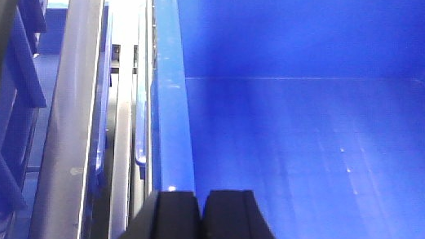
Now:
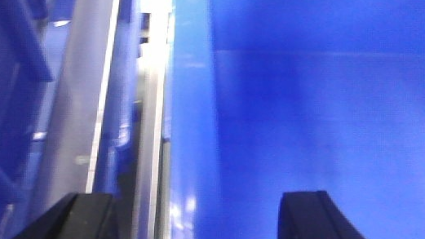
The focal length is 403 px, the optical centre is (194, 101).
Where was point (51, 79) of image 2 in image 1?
[45, 105]
